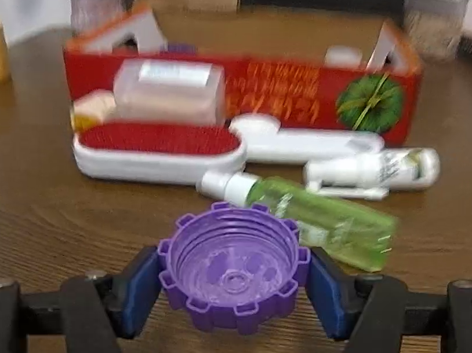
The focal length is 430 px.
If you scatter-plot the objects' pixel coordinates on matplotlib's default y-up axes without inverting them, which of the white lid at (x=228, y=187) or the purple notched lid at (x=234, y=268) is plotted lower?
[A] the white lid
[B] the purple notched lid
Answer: [A]
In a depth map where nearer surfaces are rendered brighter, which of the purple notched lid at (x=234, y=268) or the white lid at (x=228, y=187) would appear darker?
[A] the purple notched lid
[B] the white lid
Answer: [B]
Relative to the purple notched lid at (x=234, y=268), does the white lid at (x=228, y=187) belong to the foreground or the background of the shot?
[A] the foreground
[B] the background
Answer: [B]
